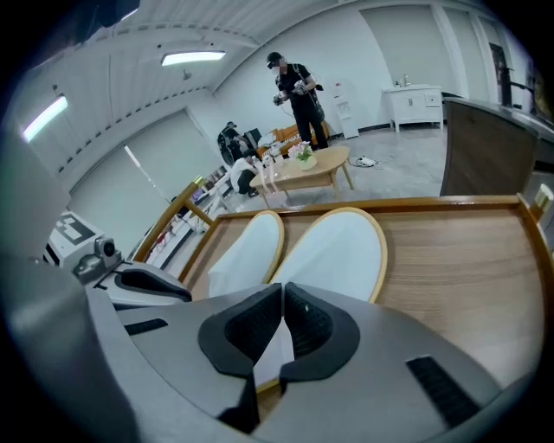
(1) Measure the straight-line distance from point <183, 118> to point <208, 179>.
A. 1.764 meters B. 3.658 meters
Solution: A
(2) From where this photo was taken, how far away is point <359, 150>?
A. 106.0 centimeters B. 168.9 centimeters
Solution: B
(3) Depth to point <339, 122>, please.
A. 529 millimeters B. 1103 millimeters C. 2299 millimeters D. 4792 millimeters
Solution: C
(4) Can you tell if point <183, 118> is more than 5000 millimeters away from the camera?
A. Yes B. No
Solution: B
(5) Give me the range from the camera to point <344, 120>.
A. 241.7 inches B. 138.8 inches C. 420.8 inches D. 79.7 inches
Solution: D
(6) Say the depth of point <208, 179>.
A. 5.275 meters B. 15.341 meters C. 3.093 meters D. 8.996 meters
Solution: C
